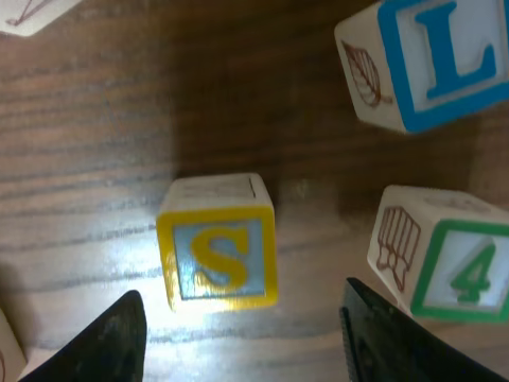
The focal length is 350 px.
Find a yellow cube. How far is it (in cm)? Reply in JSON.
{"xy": [216, 215], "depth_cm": 8.6}
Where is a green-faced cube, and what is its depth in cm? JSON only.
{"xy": [452, 249], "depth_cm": 9.1}
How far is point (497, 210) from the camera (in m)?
0.100
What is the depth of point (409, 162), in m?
0.115
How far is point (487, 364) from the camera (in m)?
0.141
